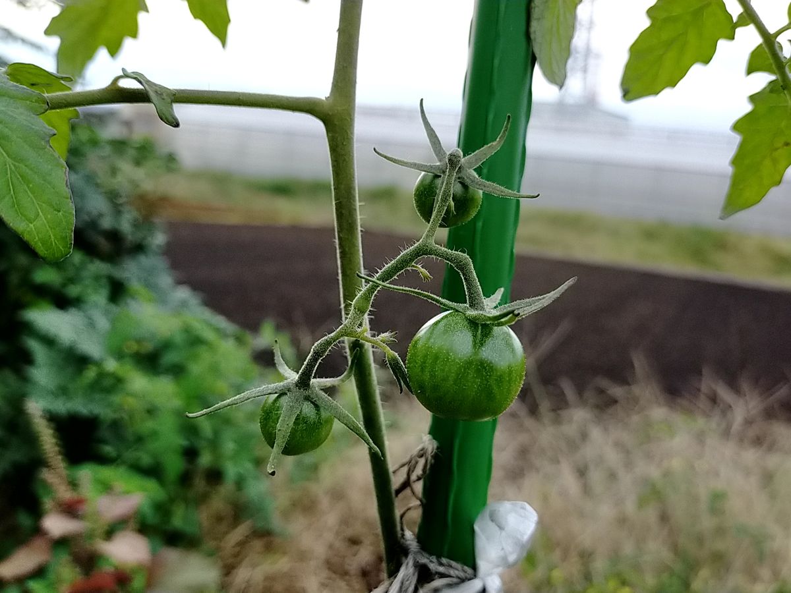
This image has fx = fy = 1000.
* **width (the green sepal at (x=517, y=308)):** 3 mm
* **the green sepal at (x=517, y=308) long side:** 20 mm
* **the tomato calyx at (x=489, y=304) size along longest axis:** 37 mm
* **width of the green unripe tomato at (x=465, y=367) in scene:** 22 mm
